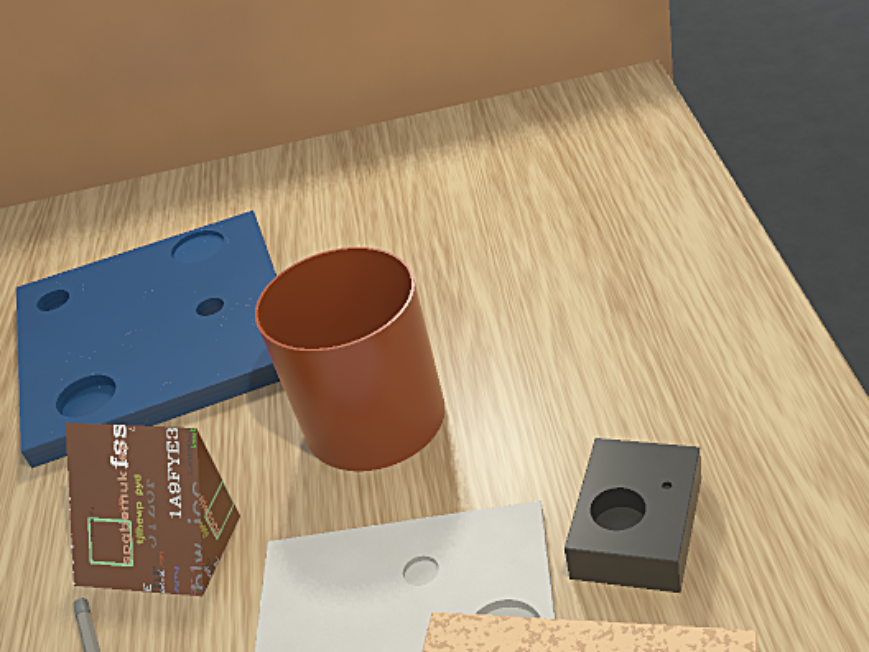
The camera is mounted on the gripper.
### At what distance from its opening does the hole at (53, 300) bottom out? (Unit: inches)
0.4 in

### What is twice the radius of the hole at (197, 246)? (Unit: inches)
1.5 in

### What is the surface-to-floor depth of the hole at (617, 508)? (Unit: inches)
0.6 in

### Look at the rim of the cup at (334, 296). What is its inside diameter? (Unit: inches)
3.2 in

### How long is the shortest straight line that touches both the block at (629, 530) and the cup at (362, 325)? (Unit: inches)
3.8 in

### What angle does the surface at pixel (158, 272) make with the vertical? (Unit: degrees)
90 deg

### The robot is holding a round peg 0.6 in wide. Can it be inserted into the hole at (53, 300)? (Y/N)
Y

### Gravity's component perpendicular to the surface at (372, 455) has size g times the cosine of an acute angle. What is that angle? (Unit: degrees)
89 deg

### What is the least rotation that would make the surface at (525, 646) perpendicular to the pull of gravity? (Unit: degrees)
0 deg

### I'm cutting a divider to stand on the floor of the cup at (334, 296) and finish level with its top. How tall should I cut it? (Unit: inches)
3.5 in

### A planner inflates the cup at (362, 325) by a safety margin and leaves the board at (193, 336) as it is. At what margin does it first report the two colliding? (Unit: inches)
1.0 in

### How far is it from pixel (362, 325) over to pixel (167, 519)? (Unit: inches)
6.2 in

